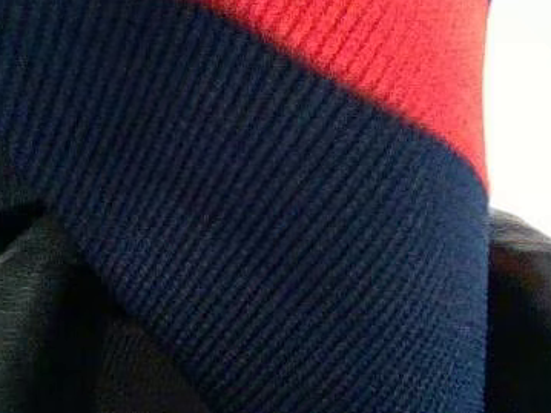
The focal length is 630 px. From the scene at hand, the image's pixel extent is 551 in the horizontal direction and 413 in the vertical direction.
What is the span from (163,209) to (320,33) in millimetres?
23

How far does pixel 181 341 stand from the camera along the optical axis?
6.4 cm

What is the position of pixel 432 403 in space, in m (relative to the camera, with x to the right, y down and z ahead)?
(0.016, 0.020, 0.064)

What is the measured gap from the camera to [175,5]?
0.184 ft

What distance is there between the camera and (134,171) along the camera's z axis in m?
0.06

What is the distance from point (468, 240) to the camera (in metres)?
0.06

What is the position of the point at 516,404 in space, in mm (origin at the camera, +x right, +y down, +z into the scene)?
(28, 23, 74)

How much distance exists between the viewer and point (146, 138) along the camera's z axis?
0.06 meters

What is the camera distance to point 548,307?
68mm

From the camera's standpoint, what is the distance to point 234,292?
0.203 feet

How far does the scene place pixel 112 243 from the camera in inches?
2.47

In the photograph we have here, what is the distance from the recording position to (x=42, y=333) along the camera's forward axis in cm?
6.4

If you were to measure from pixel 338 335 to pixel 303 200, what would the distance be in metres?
0.01

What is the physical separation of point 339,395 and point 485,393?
0.03m

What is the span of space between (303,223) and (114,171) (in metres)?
0.02

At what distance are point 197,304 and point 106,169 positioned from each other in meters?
0.02

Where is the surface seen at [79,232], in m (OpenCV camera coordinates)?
(-0.020, 0.003, 0.063)
